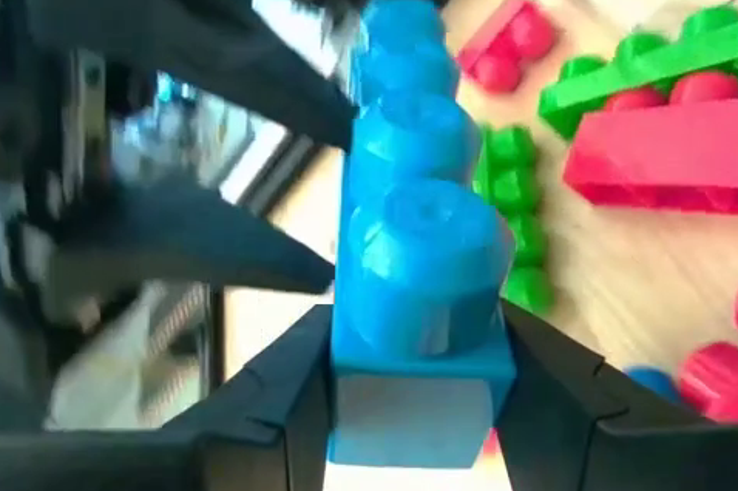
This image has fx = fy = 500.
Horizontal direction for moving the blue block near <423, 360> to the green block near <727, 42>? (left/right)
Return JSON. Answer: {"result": "right"}
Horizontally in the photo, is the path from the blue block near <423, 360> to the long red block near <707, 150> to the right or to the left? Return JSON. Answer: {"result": "right"}
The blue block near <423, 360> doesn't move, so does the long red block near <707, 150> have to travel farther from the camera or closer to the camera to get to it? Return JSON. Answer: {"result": "closer"}
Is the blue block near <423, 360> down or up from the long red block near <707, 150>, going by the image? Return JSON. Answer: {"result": "down"}
